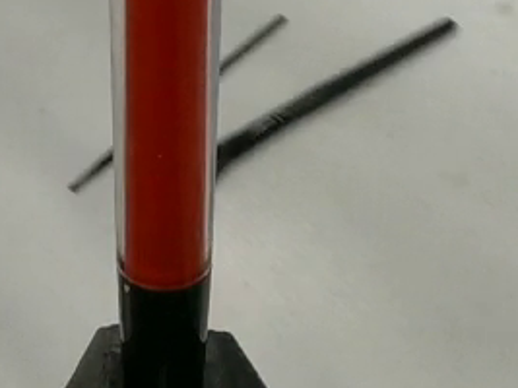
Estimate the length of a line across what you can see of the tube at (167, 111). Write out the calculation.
Physical size ≈ 1.2 cm
Edge pixels: (115, 111), (214, 111)
Size in pixels = 214 - 115 = 99 px
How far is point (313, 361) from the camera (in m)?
0.376
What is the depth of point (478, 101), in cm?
39.9
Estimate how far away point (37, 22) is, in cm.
51.8
